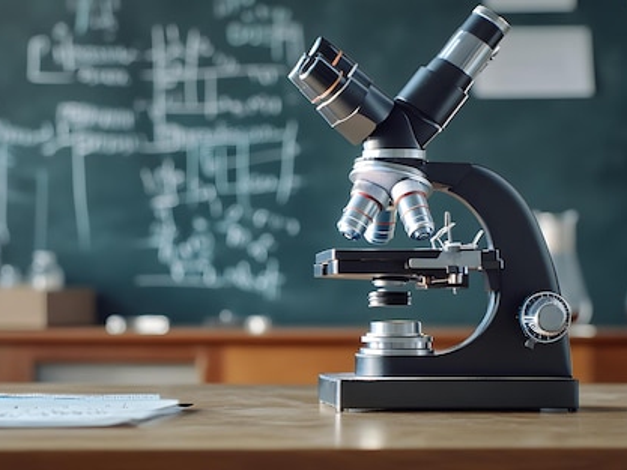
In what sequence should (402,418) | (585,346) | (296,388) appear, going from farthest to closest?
(585,346) → (296,388) → (402,418)

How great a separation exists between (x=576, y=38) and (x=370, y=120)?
2.36 m

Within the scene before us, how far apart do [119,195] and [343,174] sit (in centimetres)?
62

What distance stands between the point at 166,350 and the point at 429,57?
111 cm

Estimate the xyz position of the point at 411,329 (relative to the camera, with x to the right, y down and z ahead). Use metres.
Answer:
(0.10, 0.10, 1.42)

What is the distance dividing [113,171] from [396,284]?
2343 millimetres

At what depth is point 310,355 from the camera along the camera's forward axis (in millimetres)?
3194

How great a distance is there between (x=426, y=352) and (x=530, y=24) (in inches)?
94.0

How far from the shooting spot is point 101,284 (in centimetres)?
366

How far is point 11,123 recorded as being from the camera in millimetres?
3668

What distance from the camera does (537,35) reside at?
3.65m

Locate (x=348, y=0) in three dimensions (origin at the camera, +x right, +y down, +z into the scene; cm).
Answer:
(9, -64, 366)

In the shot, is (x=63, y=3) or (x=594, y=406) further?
(x=63, y=3)

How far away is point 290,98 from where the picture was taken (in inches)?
144

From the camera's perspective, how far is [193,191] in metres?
3.66

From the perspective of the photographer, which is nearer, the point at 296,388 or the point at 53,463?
the point at 53,463

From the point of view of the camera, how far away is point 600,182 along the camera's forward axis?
3.67 metres

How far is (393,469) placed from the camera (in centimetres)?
103

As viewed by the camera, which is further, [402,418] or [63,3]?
[63,3]

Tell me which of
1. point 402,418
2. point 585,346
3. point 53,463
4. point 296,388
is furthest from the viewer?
point 585,346

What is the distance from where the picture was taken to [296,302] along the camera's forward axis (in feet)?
12.0

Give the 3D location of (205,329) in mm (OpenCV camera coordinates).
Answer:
(-266, 233, 3287)

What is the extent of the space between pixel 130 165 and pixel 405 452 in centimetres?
271
